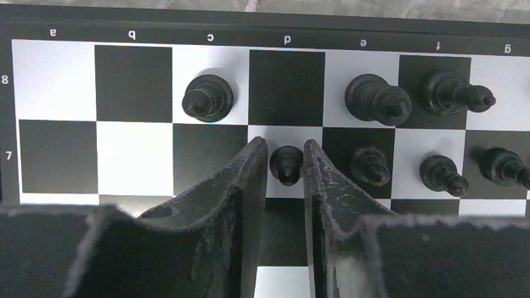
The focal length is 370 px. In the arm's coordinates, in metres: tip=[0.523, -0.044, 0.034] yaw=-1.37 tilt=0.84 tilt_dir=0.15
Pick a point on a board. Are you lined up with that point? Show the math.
Board: at (97, 143)
Where the gripper would land if lowered vertically: (284, 143)
Gap right in the picture: about -0.079 m
Gap up in the picture: about -0.001 m
Picture right, in the arm's axes = (cos(yaw), sin(yaw)) = (cos(-1.37), sin(-1.37)) = (0.199, -0.980)
Picture up, in the arm's axes = (-sin(yaw), cos(yaw)) = (0.980, 0.199)
Move = gap right * picture right + gap up * picture up = -0.079 * (0.199, -0.980) + (-0.001) * (0.980, 0.199) = (-0.017, 0.077) m
Goal = tip + move = (0.523, -0.044) + (-0.017, 0.077) = (0.506, 0.033) m
Distance to move = sqrt((-0.017)^2 + 0.077^2) = 0.079 m
Lined up (within 0.02 m)? 0.079 >= 0.02, so no
